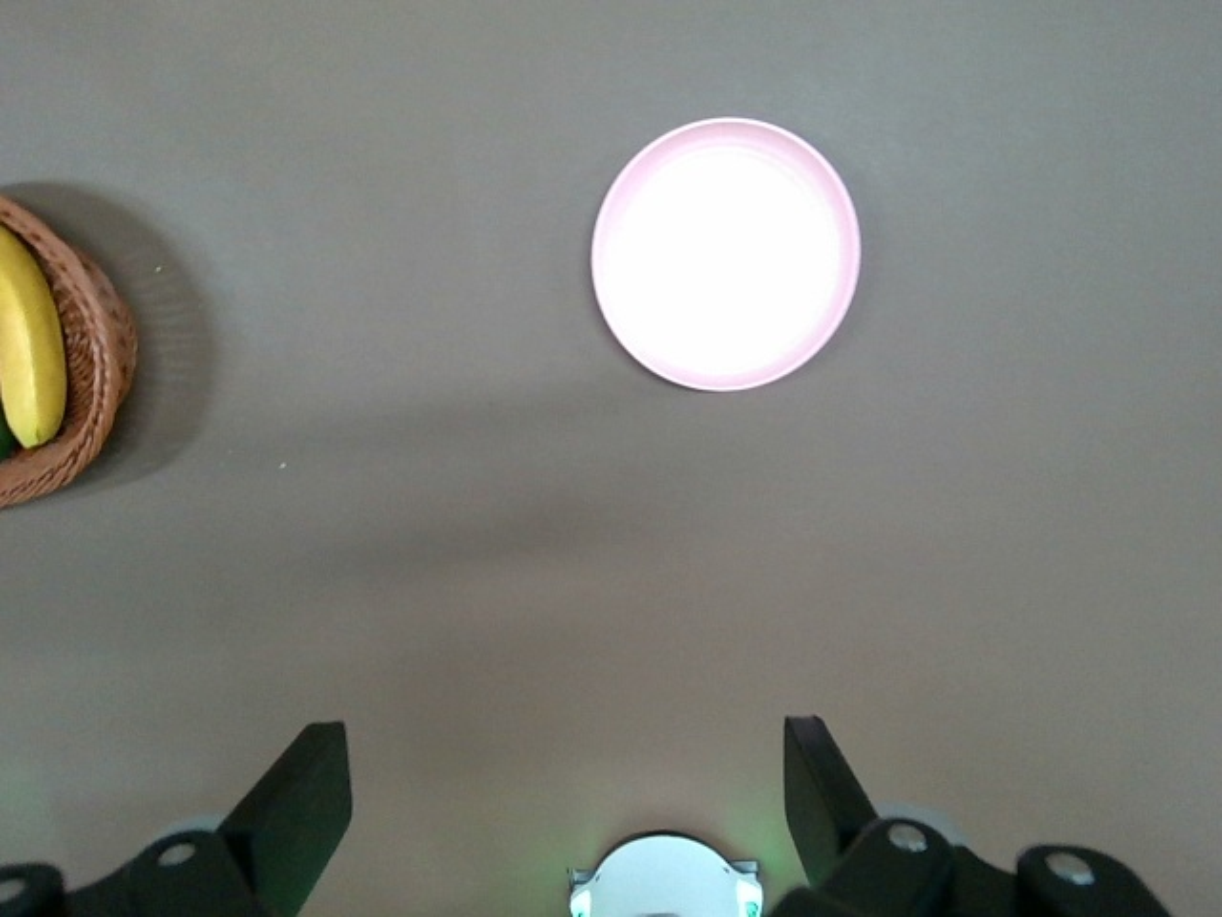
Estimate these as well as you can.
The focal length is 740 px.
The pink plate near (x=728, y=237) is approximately 0.197 meters in width.
